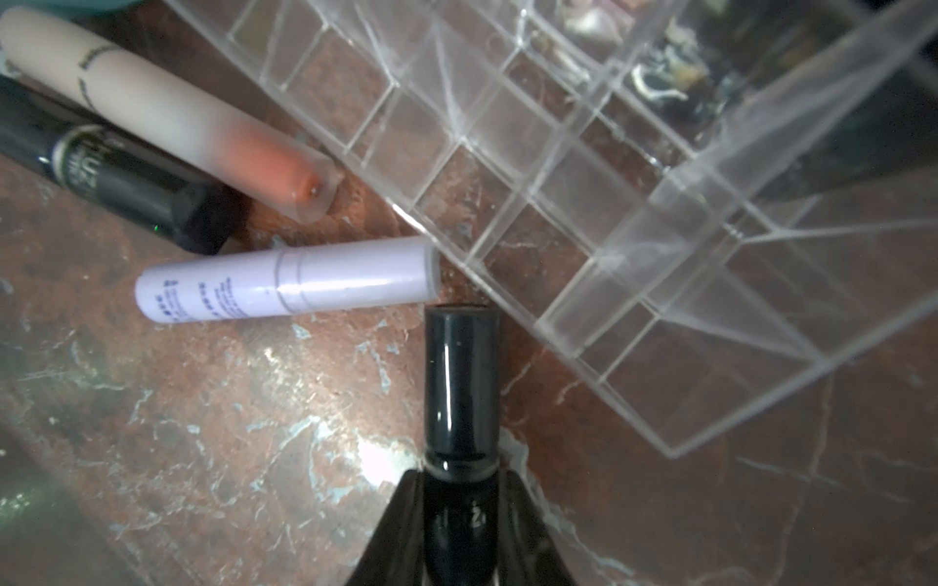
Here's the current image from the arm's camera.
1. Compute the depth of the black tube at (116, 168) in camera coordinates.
Roughly 8 cm.
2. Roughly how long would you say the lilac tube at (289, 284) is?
Roughly 8 cm.
